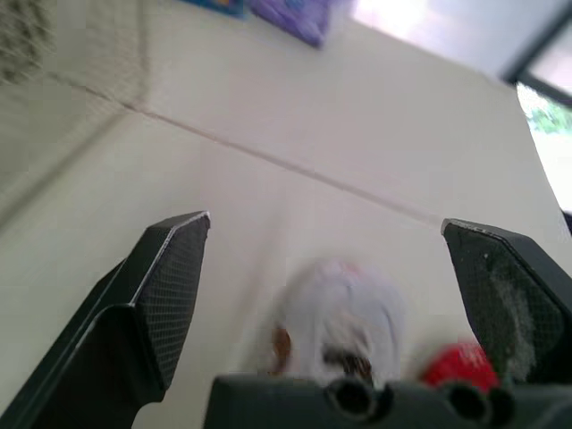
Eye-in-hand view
(1) Measure how much further back the surface at [507, 48] is relative to the surface at [260, 298].
(A) 56.8cm
(B) 26.9cm
Solution: A
(2) If you measured straight from the surface at [131, 390] to the surface at [133, 381] with a ruler, what would you get?
Solution: 0.2cm.
(3) Estimate the camera's range to the surface at [21, 69].
(A) 46.5cm
(B) 28.0cm
Solution: B
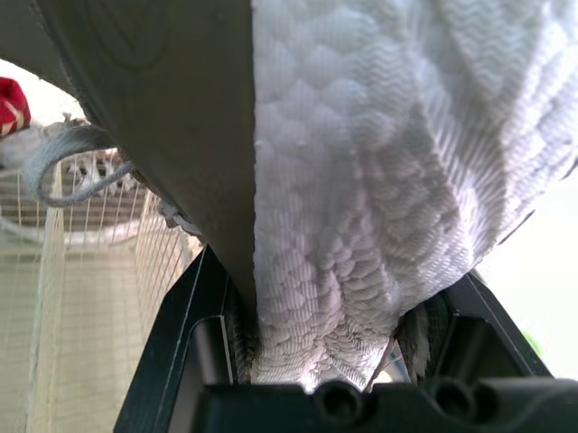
(4) If you measured straight from the surface at [382, 252] to the surface at [395, 317] with a ruler, what would you get?
(A) 0.4cm
(B) 2.0cm
(C) 4.3cm
(D) 0.9cm
Solution: B
(5) Estimate the camera's range to the surface at [382, 252].
(A) 1.5cm
(B) 5.9cm
(C) 3.0cm
(D) 11.5cm
Solution: B
